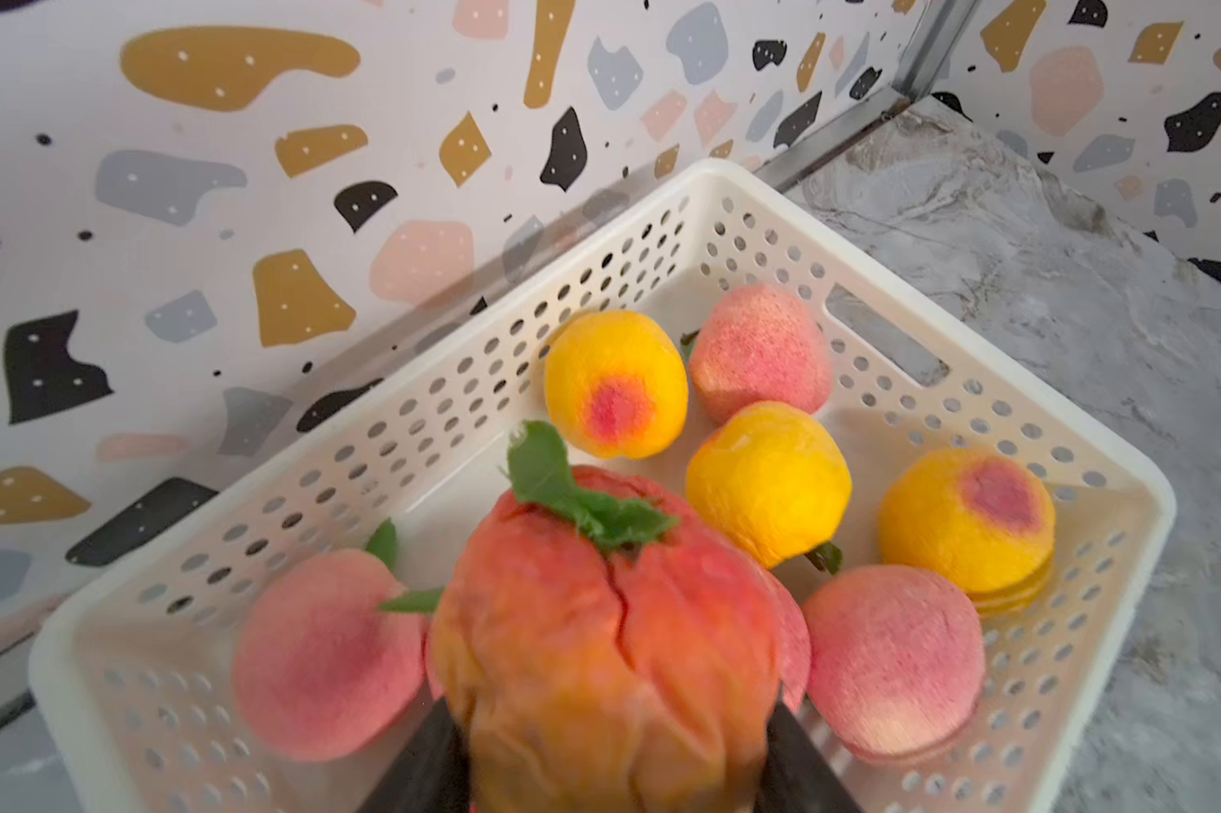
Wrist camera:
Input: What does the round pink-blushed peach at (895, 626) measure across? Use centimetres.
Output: Approx. 6.1 cm.
